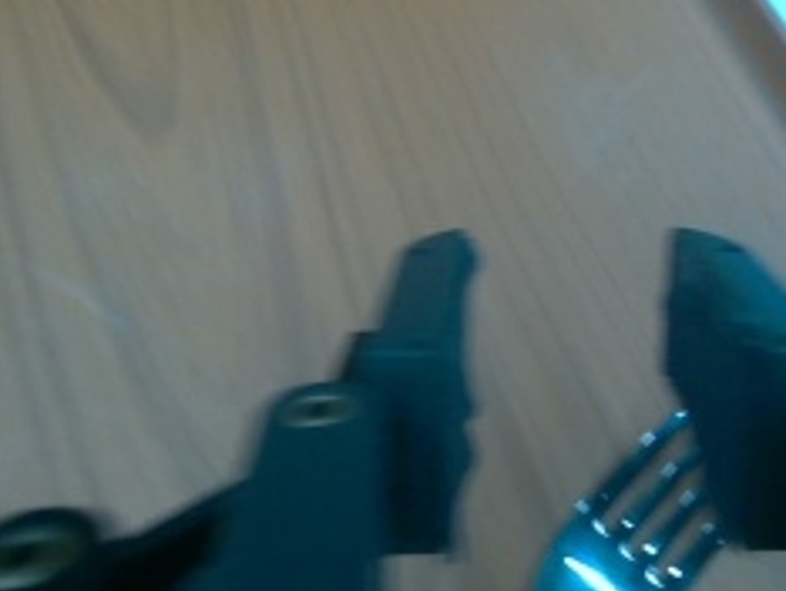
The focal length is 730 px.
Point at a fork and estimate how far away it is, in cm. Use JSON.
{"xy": [609, 589], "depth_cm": 13.9}
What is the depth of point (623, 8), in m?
0.197
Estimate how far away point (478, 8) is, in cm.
19.5
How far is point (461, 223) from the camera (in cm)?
17.0
